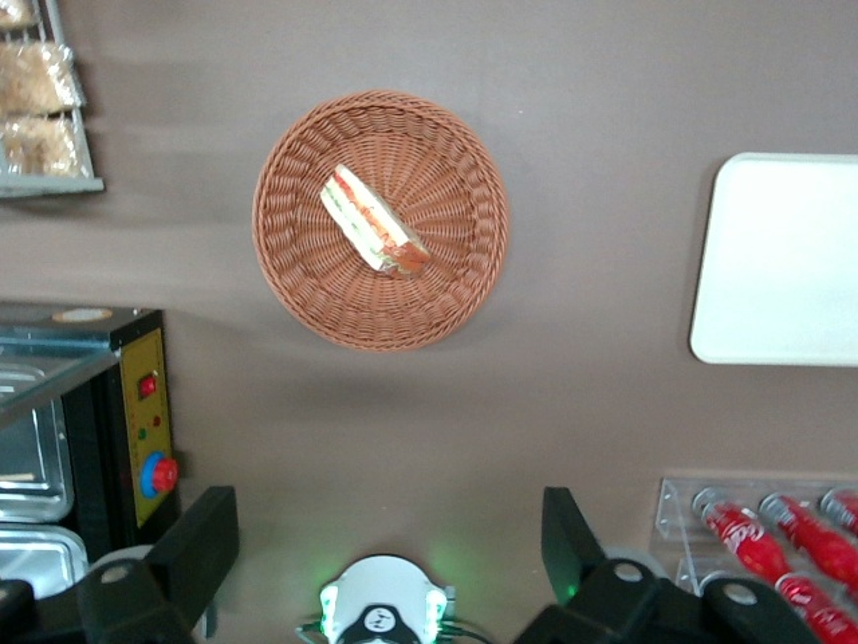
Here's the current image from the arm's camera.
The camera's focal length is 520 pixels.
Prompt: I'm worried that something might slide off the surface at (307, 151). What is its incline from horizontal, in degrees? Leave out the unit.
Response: 56

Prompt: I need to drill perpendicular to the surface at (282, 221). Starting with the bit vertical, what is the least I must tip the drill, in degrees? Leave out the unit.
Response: 54

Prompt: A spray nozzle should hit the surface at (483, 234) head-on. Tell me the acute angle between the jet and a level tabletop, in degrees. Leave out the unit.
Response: 34

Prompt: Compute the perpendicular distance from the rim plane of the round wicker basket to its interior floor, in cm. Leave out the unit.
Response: 4.3

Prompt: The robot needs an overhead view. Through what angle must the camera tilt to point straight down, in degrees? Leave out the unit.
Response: 14

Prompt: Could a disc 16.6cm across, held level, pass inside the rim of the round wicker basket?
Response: Yes.

